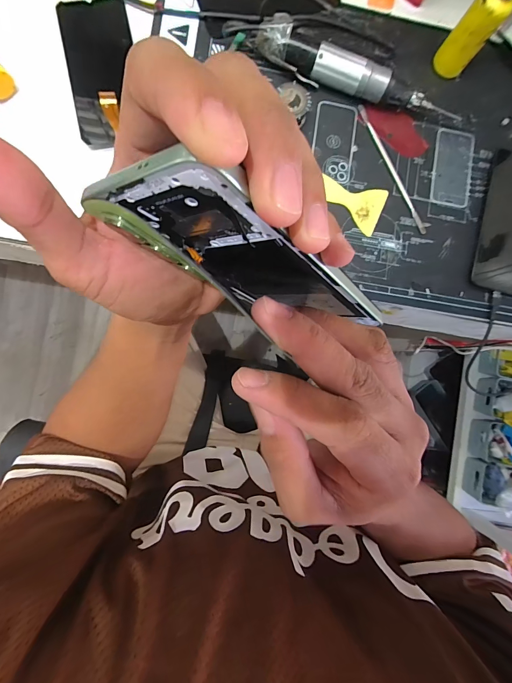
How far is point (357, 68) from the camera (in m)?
0.330
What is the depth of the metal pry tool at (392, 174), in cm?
36.4
